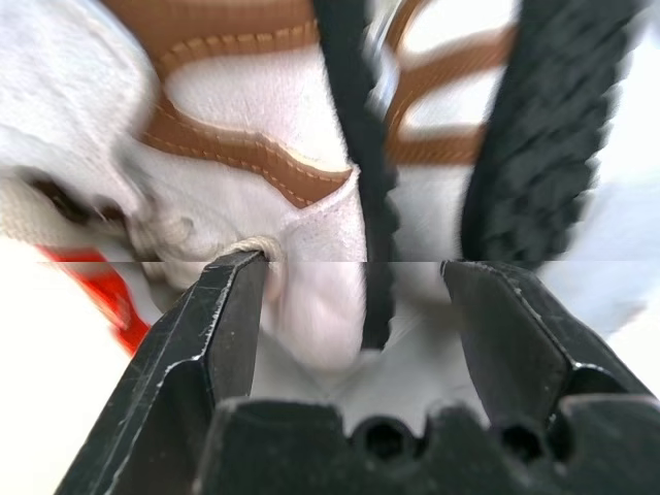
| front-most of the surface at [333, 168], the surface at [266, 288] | surface at [333, 168] |
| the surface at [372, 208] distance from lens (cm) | 9.7 |
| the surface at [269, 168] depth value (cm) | 9.2 |
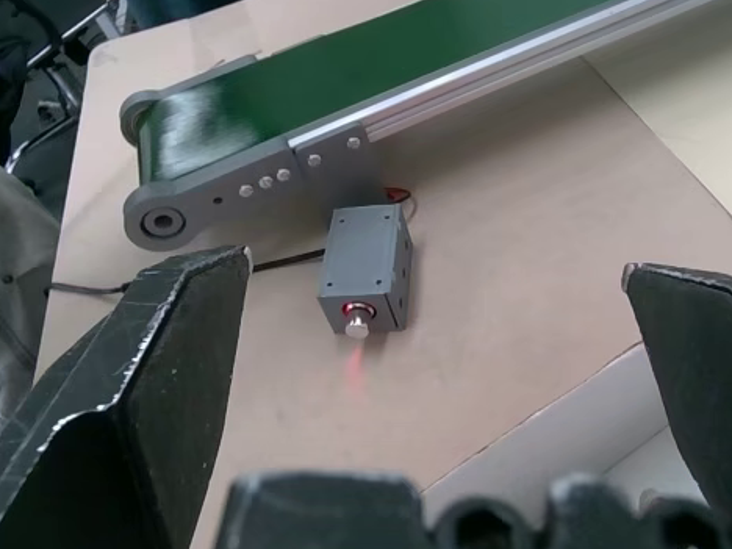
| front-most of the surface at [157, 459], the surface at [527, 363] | surface at [157, 459] |
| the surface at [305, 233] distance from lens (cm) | 36.3 |
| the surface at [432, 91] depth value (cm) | 32.3 |
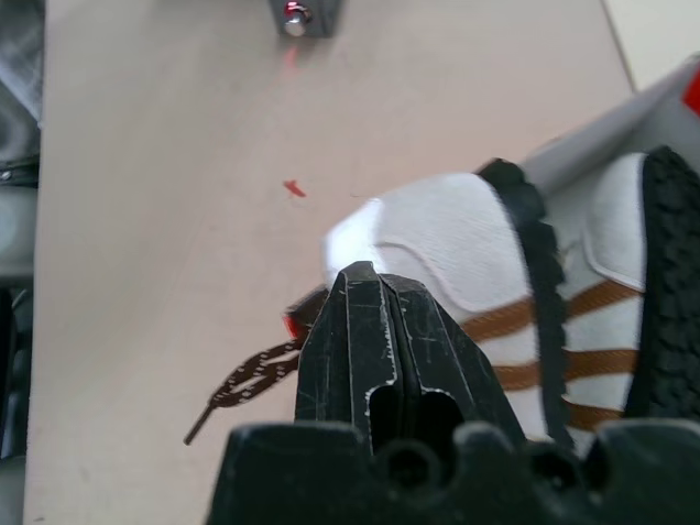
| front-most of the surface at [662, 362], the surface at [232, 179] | surface at [662, 362] |
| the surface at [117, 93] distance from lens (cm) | 28.4 |
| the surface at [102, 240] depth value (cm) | 25.9 |
